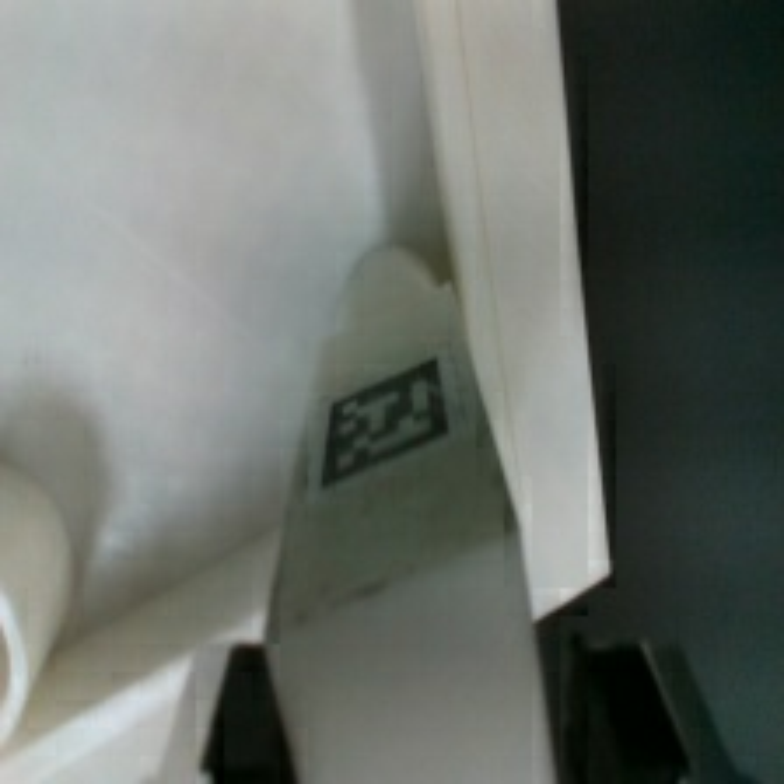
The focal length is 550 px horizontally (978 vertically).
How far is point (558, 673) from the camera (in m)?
0.172
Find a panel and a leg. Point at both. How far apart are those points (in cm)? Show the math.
Panel: pixel (176, 246), depth ≈ 14.5 cm
Leg: pixel (393, 491), depth ≈ 6.9 cm
Offset in the image plane ≈ 6.4 cm
Depth offset = 14.5 - 6.9 = 7.6 cm
Straight-line distance = √(offset in the image plane² + depth offset²) = √(6.4² + 7.6²) = 9.9 cm
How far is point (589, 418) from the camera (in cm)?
13.6
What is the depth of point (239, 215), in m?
0.145
